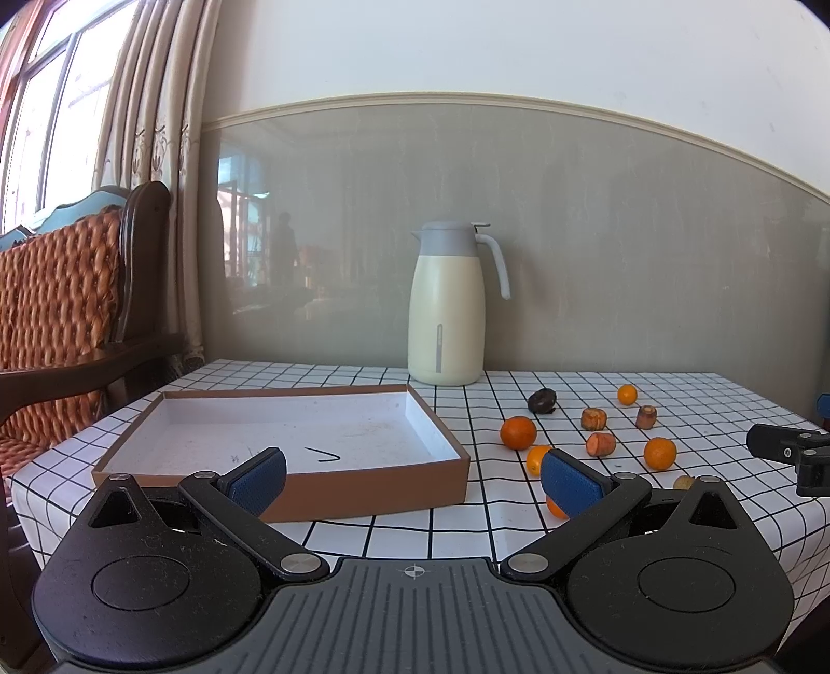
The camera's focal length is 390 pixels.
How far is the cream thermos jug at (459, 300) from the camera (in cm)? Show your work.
Actual span ≈ 26.9 cm
Endpoints: (455, 386), (463, 222)
Span in the image = √((463 - 455)² + (386 - 222)²) = 164 px
Distance from the camera = focal length × actual span / span in the image = 390 × 26.9 / 164 = 64.0 cm
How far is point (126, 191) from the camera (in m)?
0.64
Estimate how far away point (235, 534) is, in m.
0.07
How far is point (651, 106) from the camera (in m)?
0.64
